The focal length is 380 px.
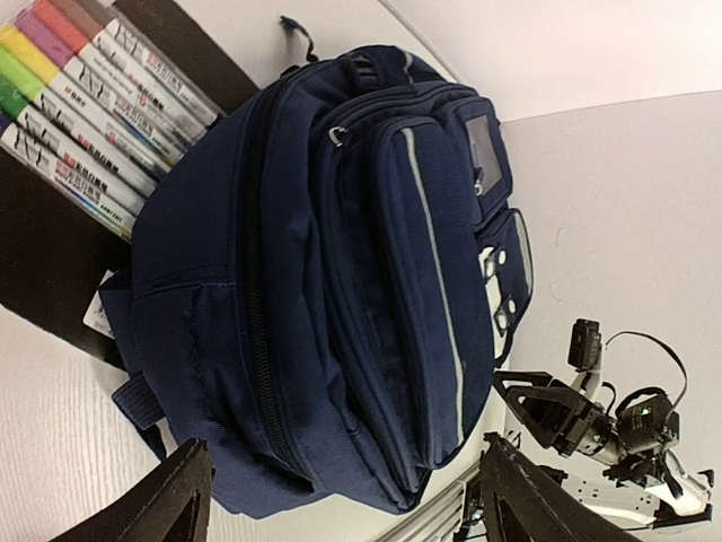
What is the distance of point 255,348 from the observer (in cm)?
14.5

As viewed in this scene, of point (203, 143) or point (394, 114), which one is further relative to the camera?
point (394, 114)

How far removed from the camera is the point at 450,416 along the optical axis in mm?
231

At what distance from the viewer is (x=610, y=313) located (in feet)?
2.222

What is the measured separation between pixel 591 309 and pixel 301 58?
0.735 meters

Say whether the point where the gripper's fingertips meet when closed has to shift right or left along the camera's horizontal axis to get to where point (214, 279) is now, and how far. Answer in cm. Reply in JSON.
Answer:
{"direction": "left", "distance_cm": 5.6}

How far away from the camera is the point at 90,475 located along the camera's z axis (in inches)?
6.60

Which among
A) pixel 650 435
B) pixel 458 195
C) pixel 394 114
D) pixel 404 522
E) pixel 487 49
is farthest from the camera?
pixel 487 49

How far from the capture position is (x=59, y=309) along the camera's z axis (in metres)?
0.155

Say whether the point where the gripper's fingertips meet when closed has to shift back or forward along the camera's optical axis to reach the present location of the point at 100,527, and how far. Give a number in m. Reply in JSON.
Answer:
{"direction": "back", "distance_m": 0.046}

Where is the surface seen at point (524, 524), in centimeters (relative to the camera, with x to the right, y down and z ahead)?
(4.0, 6.0, 6.8)

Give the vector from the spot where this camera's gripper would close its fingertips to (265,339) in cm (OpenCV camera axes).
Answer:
(-3.4, -2.3, 5.2)

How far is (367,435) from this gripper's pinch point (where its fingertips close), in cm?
8.1

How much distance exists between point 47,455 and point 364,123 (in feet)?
0.845

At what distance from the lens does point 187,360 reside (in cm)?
14.9

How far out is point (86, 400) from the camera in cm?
17.5

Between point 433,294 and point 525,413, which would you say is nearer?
point 433,294

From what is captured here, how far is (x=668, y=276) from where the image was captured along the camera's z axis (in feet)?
1.979

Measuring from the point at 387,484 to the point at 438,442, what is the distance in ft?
0.157

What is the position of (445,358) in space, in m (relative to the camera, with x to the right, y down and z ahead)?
(0.054, 0.055, 0.215)

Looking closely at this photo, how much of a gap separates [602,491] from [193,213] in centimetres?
72.0

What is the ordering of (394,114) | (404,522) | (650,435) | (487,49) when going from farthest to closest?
(487,49)
(404,522)
(650,435)
(394,114)

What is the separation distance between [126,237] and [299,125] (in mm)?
107

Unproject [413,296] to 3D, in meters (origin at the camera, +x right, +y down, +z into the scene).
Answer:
(0.029, 0.015, 0.179)

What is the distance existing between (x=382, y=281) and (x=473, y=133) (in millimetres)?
249

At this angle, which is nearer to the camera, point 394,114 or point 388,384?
point 388,384

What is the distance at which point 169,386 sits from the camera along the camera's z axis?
0.153m
